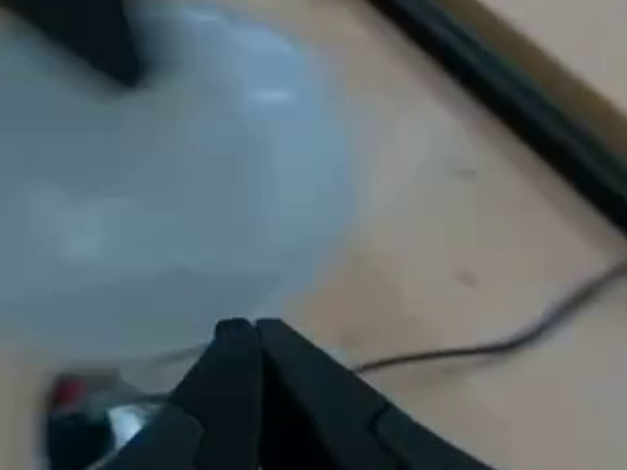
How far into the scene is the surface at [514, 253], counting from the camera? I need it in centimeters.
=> about 34.4 cm
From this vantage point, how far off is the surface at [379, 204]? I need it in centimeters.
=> about 35.1 cm
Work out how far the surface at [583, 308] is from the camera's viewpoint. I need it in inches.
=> about 13.0 in
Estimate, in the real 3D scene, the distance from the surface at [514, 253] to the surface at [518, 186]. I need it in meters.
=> about 0.047 m
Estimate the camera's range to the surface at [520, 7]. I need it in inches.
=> about 18.9 in
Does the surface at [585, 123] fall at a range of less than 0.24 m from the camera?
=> no
